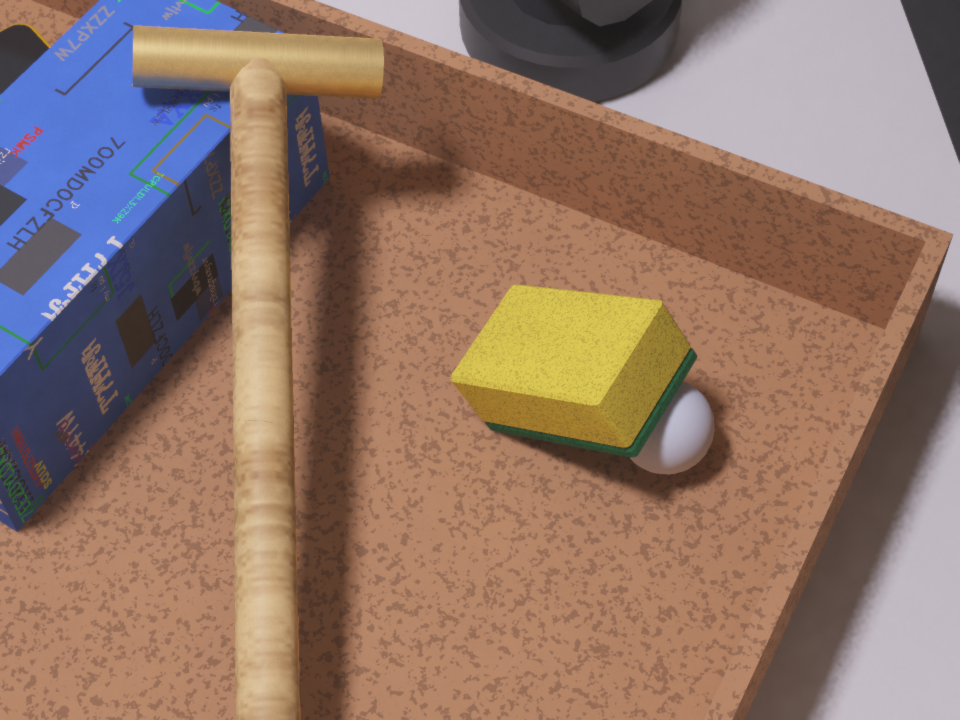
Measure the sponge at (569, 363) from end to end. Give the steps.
Actual size ≈ 9.7 cm
Endpoints: (471, 345), (680, 385)
Size in pixels = √((680 − 471)² + (385 − 345)²) = 213 px
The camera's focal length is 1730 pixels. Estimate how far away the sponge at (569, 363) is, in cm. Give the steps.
Distance = focal length × actual size / size in pixels = 1730 × 9.7 / 213 = 78.8 cm
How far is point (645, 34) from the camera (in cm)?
88.5
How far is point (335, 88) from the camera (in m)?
0.774
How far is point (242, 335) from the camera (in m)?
0.717
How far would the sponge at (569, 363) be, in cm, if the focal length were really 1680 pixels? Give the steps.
Distance = focal length × actual size / size in pixels = 1680 × 9.7 / 213 = 76.5 cm
